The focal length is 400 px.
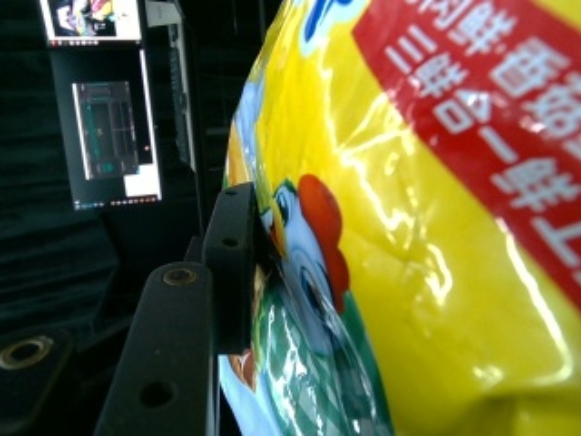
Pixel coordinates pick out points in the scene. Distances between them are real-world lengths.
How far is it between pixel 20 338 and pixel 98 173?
1777 mm

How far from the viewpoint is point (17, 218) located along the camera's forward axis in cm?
199.8

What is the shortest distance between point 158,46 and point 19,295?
1.529 meters

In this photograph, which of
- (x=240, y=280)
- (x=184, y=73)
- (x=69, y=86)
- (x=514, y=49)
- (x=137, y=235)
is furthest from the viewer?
(x=137, y=235)

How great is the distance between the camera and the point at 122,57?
156.4 cm

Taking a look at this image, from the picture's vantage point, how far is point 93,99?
1582 mm

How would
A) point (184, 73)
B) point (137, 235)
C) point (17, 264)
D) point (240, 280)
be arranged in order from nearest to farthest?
1. point (240, 280)
2. point (184, 73)
3. point (137, 235)
4. point (17, 264)

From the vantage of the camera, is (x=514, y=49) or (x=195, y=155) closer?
(x=514, y=49)

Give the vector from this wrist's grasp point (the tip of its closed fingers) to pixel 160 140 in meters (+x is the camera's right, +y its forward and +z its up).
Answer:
(-0.573, 1.590, 0.339)

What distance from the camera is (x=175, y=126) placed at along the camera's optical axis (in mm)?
1730

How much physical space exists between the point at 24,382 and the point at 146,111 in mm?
1736

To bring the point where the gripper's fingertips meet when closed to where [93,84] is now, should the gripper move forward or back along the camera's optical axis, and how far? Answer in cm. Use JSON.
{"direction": "forward", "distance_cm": 145.7}

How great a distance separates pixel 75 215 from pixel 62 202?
0.294ft

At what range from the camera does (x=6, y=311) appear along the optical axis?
208.7cm

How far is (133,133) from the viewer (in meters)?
1.637

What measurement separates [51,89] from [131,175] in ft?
2.318

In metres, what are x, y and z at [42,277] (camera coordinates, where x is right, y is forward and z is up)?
(-1.347, 2.086, -0.321)

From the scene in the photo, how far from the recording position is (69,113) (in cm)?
158.0

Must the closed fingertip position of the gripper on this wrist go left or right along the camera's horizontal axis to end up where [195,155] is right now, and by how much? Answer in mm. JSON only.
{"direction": "left", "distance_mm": 324}

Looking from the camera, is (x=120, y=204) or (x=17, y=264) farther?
(x=17, y=264)

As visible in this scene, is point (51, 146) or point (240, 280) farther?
point (51, 146)

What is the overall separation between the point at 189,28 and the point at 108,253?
4.723 feet

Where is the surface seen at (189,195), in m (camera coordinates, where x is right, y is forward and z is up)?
(-0.468, 1.814, 0.105)

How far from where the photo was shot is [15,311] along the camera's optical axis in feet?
6.881

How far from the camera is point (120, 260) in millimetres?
1912

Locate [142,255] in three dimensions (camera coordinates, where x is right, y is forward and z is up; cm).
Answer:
(-72.6, 190.8, -18.3)

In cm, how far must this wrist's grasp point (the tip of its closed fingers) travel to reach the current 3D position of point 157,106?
175.1
